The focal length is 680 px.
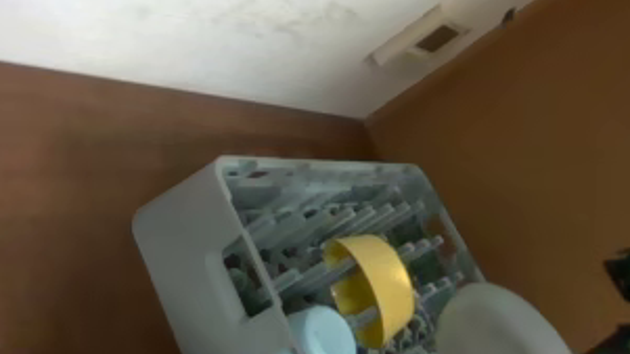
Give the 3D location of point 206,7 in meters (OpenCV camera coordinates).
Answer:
(-0.106, -0.165, 0.653)

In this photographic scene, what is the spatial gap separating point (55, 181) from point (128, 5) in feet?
0.543

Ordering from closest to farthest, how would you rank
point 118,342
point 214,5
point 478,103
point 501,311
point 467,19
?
point 118,342 → point 501,311 → point 214,5 → point 467,19 → point 478,103

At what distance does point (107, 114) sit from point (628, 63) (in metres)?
0.741

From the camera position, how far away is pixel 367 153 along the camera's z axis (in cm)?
114.1

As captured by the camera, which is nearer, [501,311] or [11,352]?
[11,352]

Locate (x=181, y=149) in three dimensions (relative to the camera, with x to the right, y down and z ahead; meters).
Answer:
(-0.143, -0.030, 0.726)

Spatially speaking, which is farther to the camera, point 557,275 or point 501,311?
point 557,275

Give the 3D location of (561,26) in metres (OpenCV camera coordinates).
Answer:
(0.383, -0.234, 1.036)

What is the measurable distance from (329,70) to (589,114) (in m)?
0.401

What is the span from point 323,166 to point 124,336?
286 mm

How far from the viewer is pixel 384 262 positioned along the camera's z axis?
682mm

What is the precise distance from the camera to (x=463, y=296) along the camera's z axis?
65.3 cm

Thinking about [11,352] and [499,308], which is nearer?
[11,352]

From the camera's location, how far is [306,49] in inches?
33.00

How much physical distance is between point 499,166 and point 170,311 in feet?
2.149

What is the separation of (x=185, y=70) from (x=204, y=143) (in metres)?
0.084

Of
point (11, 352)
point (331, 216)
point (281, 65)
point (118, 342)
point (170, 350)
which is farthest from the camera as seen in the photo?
point (281, 65)

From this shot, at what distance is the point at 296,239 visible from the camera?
2.333ft

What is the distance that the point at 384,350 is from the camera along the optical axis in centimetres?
72.4

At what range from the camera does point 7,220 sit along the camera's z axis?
1.660 ft

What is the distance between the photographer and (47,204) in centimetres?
54.3

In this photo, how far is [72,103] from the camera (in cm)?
62.8
